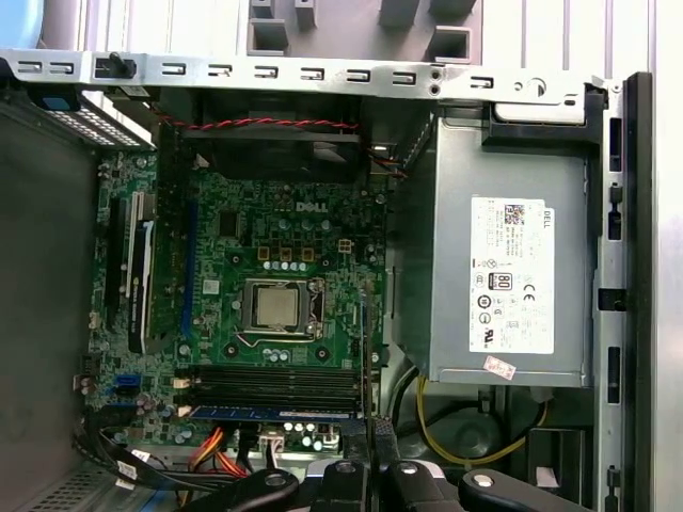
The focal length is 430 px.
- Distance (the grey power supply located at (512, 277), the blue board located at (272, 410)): 21.9 cm.
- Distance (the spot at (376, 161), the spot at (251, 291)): 14.5 cm.
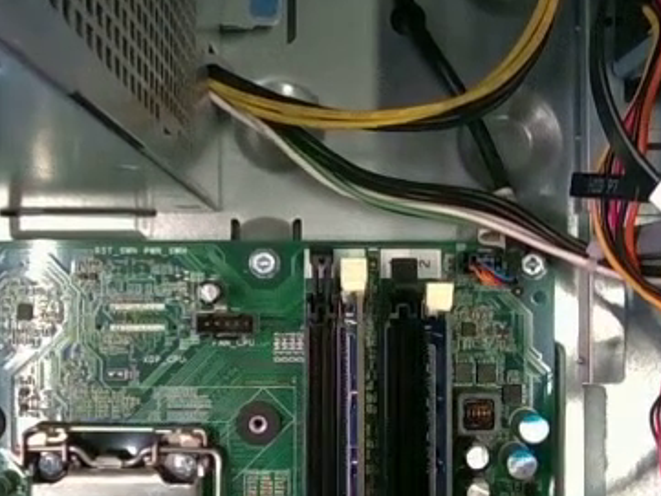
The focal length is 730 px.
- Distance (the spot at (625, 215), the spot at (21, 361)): 15.8 cm.
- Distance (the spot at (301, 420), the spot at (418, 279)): 4.8 cm.
